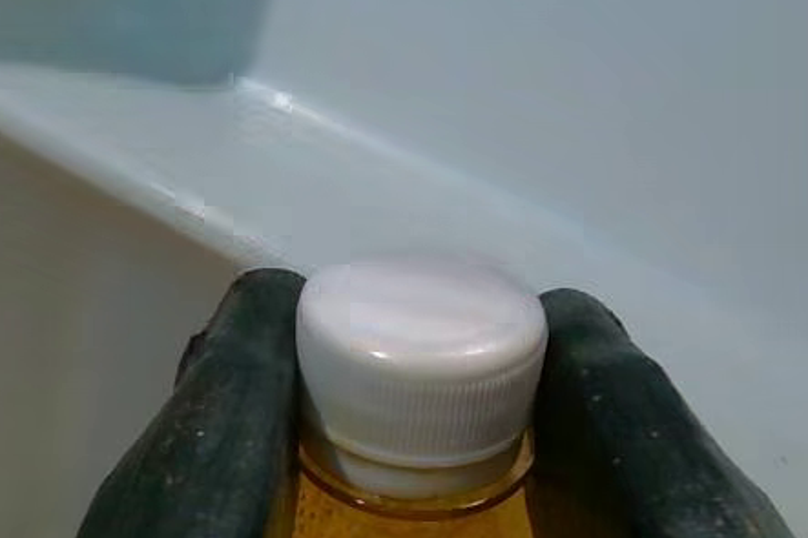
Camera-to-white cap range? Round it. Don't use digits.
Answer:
Seven centimetres.
